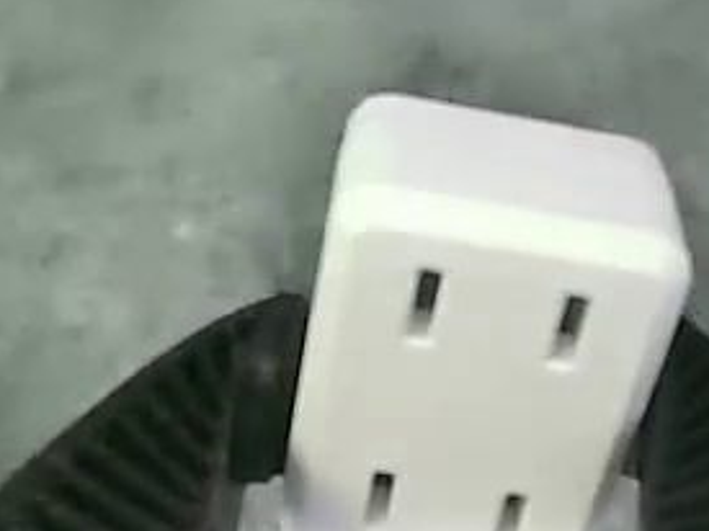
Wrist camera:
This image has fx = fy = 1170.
depth of the spot at (333,94) ... 13 cm.
nearer of the spot at (424,55) and the spot at (217,478) ... The spot at (217,478).
front-most of the spot at (542,112), the spot at (442,282) ... The spot at (442,282).
dist the white outlet socket @ (485,279) to the spot at (542,112) ... 3 cm.
measured distance the spot at (424,55) to the spot at (333,94) ... 1 cm.
the white outlet socket @ (485,279) z distance from camera ... 10 cm.
